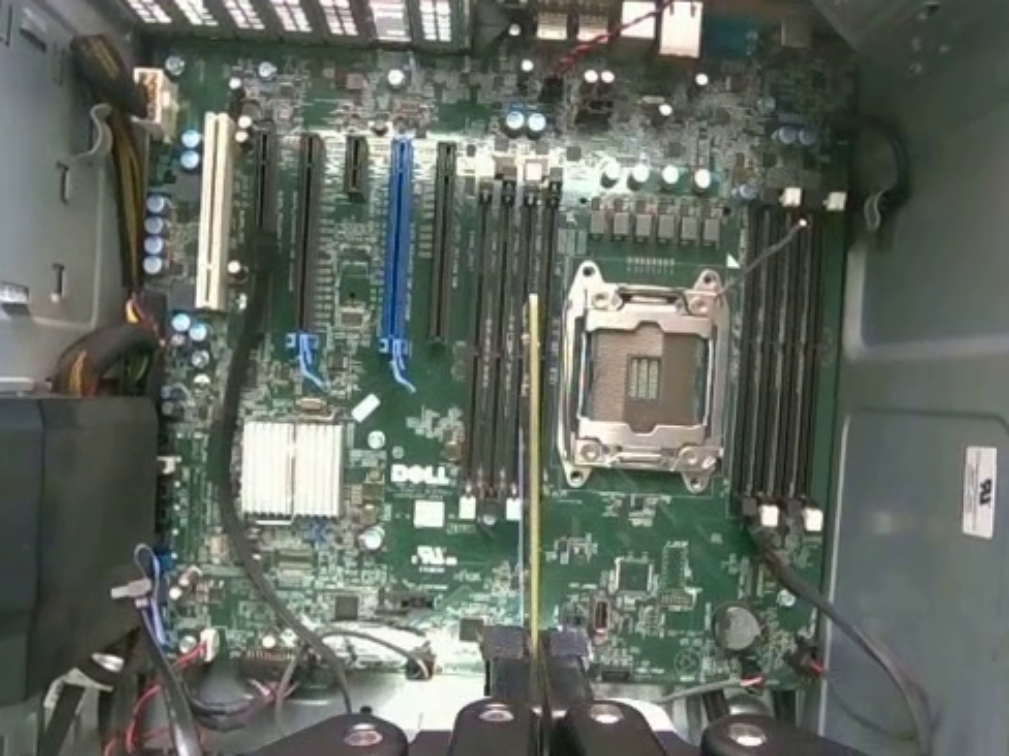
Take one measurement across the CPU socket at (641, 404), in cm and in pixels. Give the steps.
Real size ≈ 8.4 cm
Edges: (638, 469), (648, 285)
Size in pixels = √((648 - 638)² + (469 - 285)²) = 184 px
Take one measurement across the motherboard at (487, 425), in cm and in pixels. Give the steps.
Real size ≈ 28.9 cm
Edges: (477, 670), (503, 45)
Size in pixels = √((503 - 477)² + (670 - 45)²) = 626 px
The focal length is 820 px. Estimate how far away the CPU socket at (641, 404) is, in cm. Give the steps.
Depth = focal length · real size / size in pixels = 820 · 8.4 / 184 = 37.4 cm
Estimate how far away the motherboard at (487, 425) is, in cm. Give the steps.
Depth = focal length · real size / size in pixels = 820 · 28.9 / 626 = 37.9 cm
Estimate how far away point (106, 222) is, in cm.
34.6
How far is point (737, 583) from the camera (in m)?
0.382
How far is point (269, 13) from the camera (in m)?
0.340
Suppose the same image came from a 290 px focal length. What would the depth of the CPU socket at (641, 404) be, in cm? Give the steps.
Depth = focal length · real size / size in pixels = 290 · 8.4 / 184 = 13.2 cm
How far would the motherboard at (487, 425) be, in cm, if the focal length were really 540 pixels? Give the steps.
Depth = focal length · real size / size in pixels = 540 · 28.9 / 626 = 24.9 cm
